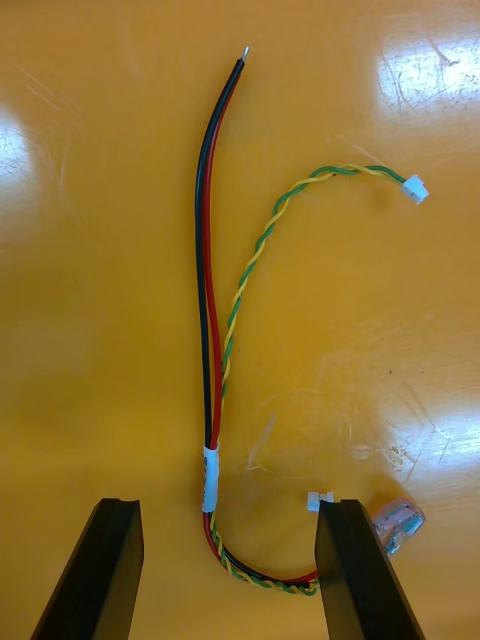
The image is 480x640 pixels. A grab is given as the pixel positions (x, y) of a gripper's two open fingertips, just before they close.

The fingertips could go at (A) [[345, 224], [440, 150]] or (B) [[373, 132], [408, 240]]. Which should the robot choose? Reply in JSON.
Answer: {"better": "A", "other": "slips"}

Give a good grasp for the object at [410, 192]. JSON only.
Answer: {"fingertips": [[362, 233], [421, 131]]}

